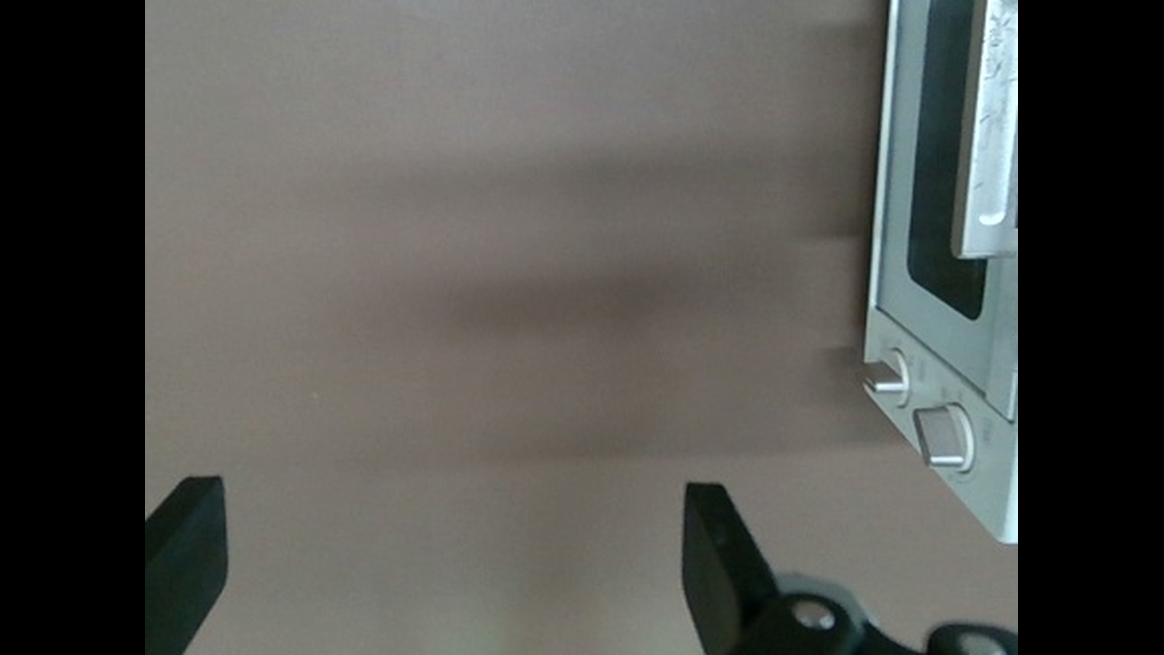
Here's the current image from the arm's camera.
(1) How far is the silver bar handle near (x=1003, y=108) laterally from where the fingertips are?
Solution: Right by 225 mm.
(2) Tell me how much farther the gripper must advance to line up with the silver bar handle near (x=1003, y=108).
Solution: 202 mm.
